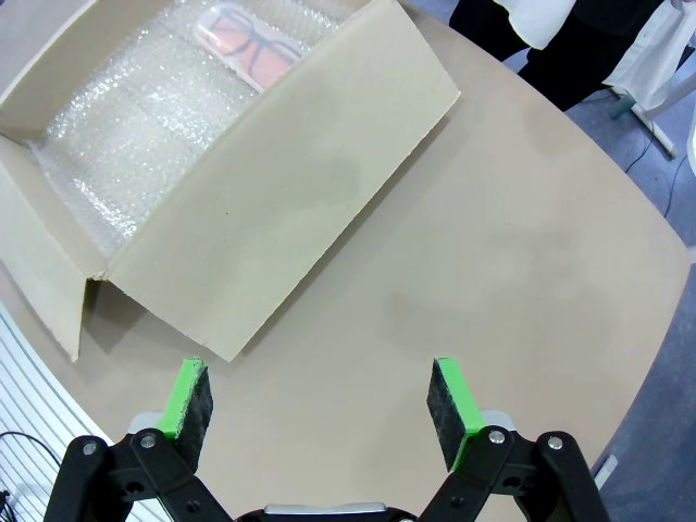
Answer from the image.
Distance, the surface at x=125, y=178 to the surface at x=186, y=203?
About 14.9 centimeters

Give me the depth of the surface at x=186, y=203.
About 26.6 centimeters

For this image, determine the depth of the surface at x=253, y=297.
About 31.3 centimeters

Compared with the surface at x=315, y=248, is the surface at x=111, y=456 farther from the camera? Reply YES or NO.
NO

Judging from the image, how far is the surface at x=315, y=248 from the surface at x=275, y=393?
About 13.5 centimeters

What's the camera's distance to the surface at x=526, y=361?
About 35.1 centimeters

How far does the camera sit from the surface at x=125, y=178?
About 35.3 centimeters

